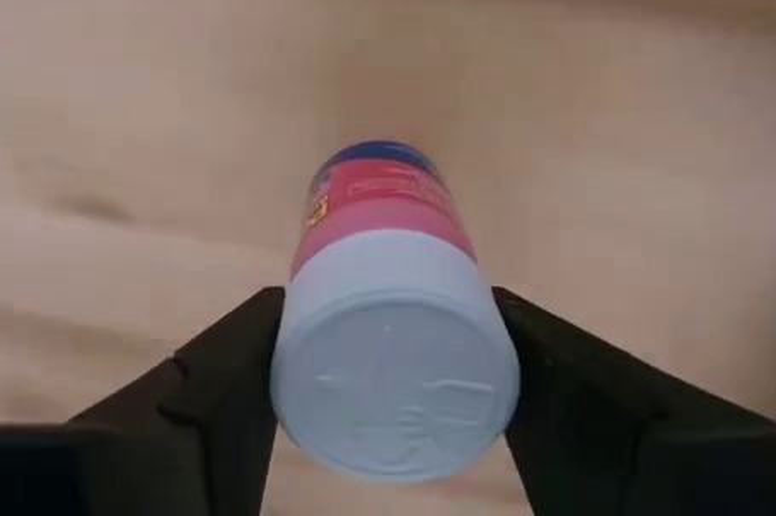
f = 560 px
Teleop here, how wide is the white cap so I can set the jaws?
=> 35 mm
